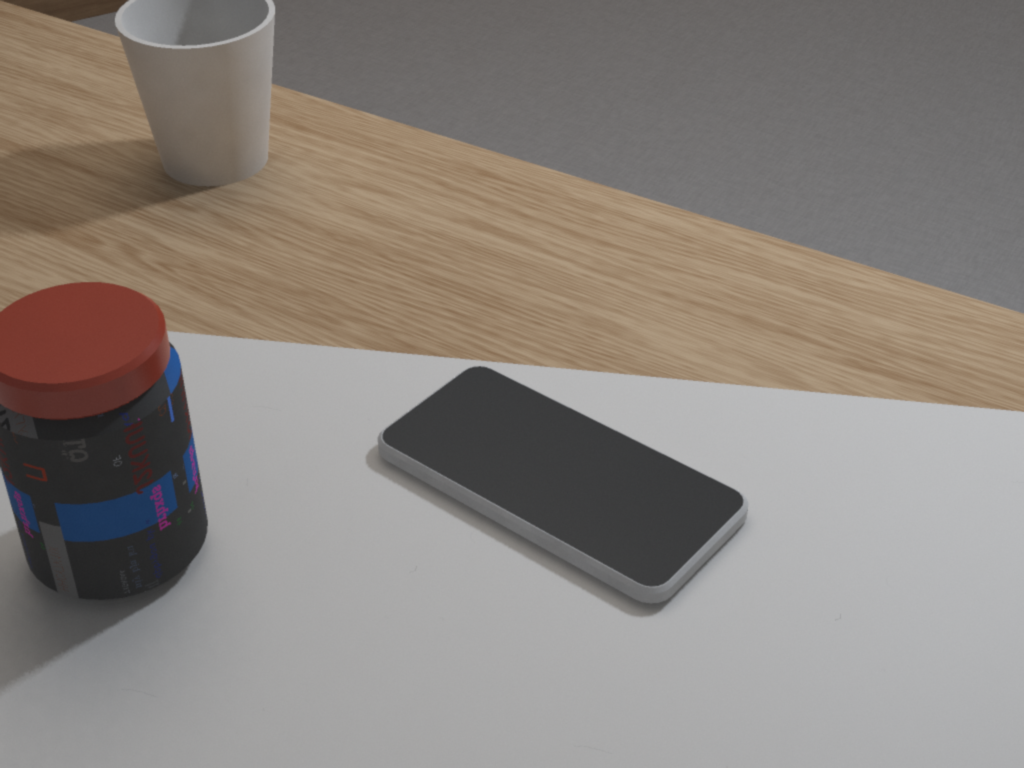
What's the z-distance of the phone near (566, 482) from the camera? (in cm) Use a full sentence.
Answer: The distance between the camera and the phone near (566, 482) comes out to 58.3 cm.
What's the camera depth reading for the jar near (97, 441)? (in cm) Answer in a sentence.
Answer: The distance between the lens and the jar near (97, 441) is 49.4 cm.
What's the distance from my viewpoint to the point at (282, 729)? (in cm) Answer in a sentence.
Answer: The z-distance from the camera to the point at (282, 729) is 49.9 cm.
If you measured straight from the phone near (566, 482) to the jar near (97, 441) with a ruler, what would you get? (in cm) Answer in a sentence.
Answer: From the phone near (566, 482) to the jar near (97, 441) it is 18.1 cm.
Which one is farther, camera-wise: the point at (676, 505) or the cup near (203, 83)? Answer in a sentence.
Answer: When the point at (676, 505) and the cup near (203, 83) are compared by camera distance, the farther is the cup near (203, 83).
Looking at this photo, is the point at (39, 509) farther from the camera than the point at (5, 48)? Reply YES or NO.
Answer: NO
